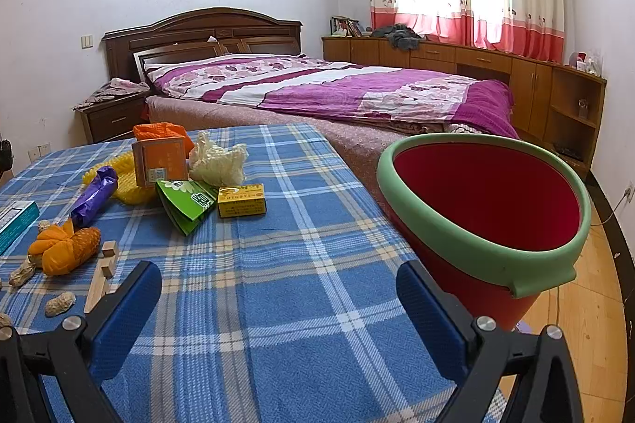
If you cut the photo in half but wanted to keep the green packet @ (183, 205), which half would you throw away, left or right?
right
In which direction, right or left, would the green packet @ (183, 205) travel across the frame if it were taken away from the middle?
left
